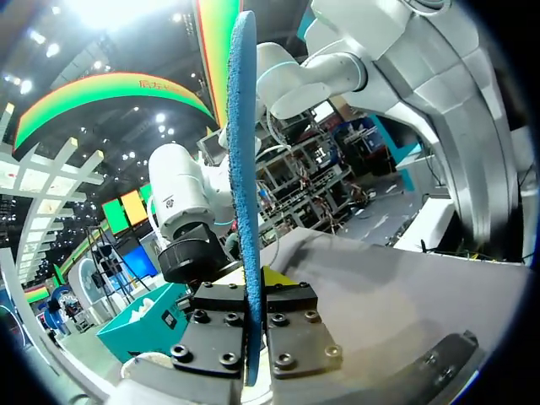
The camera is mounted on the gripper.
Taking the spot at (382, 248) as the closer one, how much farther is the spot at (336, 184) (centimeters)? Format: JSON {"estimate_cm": 234.5}
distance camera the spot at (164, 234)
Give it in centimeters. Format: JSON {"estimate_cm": 24.2}
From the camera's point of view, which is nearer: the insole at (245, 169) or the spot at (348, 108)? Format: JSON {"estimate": "insole at (245, 169)"}
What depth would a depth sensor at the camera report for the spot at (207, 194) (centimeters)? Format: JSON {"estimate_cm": 32.9}
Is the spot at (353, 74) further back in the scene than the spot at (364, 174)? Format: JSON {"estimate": false}
